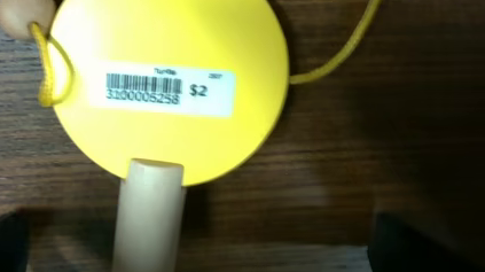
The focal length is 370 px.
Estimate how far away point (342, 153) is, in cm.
9.3
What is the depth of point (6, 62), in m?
0.087
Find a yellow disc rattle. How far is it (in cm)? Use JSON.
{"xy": [162, 41], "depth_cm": 7.5}
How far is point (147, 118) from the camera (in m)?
0.079
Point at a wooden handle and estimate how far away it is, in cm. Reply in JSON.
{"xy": [151, 191], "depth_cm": 8.0}
